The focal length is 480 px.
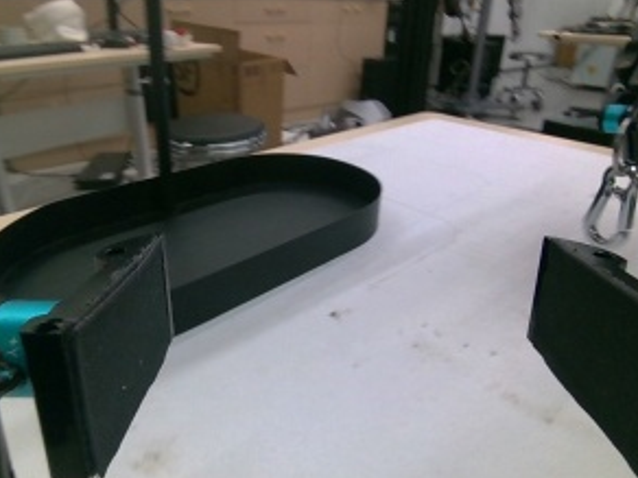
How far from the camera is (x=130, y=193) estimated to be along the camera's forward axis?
367 mm

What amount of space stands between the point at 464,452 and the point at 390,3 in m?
3.66

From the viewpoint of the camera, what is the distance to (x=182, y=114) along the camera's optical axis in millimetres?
2444

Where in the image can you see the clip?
(612, 201)

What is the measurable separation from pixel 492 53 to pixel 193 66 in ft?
8.31

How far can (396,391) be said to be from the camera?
0.750 feet

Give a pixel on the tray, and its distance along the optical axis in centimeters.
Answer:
(202, 247), 34.6 centimeters

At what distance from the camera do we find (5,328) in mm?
74

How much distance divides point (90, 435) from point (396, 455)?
0.16 m

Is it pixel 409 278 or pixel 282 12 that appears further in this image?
pixel 282 12

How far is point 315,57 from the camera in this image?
308.9 centimetres

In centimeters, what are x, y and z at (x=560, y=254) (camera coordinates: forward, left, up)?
(9.4, -4.7, -0.3)

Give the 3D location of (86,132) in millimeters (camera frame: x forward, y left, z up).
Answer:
(1797, 899, 414)

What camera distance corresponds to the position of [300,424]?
0.21 metres

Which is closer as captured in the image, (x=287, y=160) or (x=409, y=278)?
(x=409, y=278)

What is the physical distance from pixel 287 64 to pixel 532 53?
2.58 m

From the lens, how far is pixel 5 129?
1.57 metres

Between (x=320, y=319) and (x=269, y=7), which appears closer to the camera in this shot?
(x=320, y=319)

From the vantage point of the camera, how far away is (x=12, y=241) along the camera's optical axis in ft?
0.98
